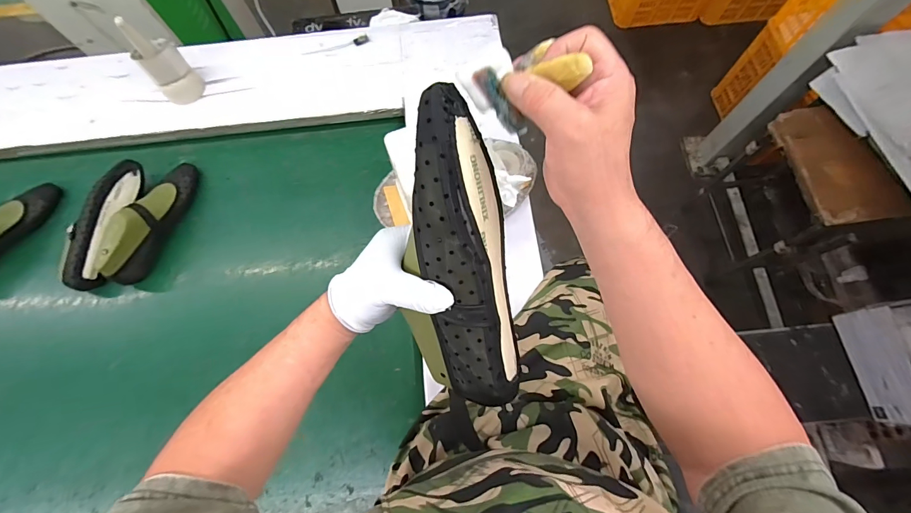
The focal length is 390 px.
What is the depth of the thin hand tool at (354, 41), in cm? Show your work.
Opposite edges: (304, 55), (367, 34)
True span parallel to the image plane ≈ 16.0 cm
Span in the image = √((367 - 304)² + (55 - 34)²) = 66 px
Distance from the camera = focal length × true span / span in the image = 390 × 16.0 / 66 = 94.5 cm
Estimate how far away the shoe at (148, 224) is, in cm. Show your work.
Opposite edges: (183, 162), (112, 281)
True span parallel to the image plane ≈ 29.7 cm
Span in the image = √((183 - 112)² + (281 - 162)²) = 139 px
Distance from the camera = focal length × true span / span in the image = 390 × 29.7 / 139 = 83.3 cm
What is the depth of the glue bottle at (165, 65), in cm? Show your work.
Opposite edges: (118, 16), (195, 101)
True span parallel to the image plane ≈ 24.8 cm
Span in the image = √((195 - 118)² + (101 - 16)²) = 115 px
Distance from the camera = focal length × true span / span in the image = 390 × 24.8 / 115 = 84.1 cm
